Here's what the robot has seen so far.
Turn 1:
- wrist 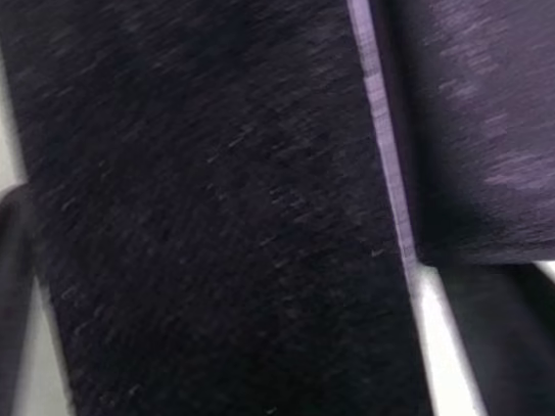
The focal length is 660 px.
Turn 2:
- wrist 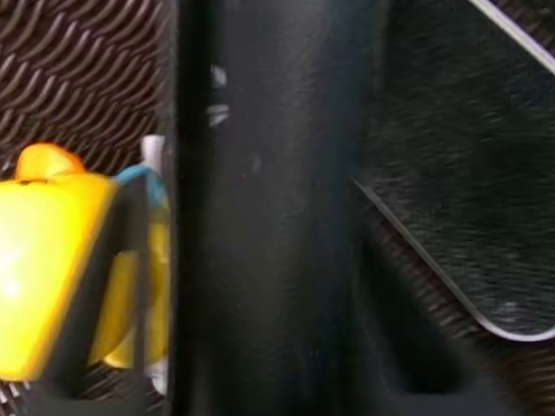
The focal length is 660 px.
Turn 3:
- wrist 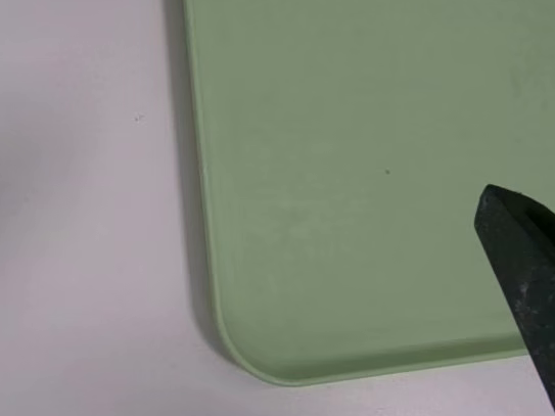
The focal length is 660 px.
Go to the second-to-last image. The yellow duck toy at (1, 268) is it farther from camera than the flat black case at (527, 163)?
No
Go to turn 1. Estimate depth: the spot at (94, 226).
9.3 cm
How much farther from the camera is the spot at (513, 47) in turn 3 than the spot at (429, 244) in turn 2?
10.8 cm
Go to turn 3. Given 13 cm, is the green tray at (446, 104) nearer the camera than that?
No
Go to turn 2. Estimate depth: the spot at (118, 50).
21.9 cm
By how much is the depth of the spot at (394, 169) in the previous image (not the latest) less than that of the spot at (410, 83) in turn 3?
8.5 cm
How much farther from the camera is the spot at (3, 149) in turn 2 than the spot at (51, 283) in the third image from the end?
13.2 cm
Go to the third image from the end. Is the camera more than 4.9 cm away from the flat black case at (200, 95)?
Yes
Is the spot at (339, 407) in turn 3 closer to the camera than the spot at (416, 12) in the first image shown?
No
